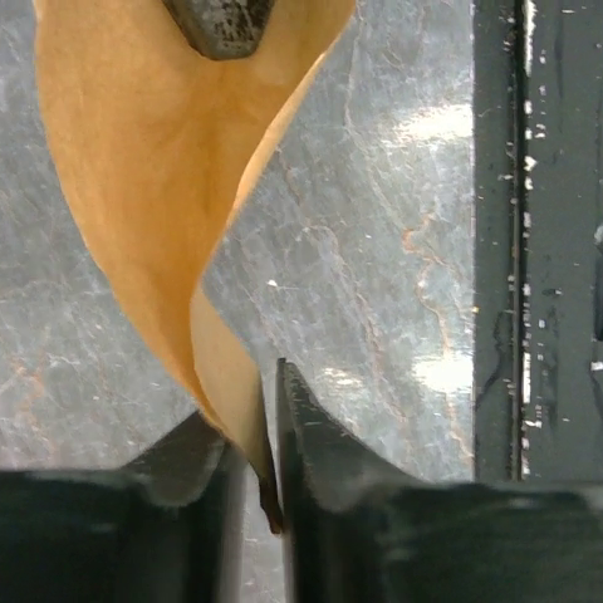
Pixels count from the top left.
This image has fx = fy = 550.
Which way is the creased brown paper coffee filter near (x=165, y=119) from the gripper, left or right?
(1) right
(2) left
(2) left
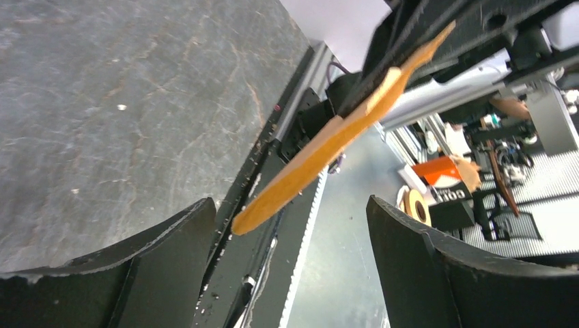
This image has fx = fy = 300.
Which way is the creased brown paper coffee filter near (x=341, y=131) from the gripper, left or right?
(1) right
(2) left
(1) right
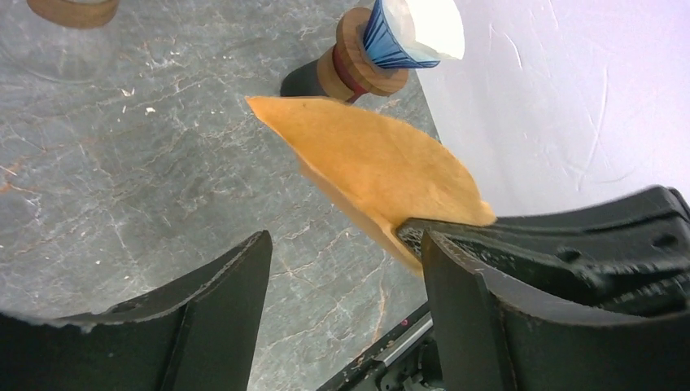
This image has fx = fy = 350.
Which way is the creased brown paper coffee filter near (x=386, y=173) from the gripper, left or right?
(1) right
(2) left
(1) right
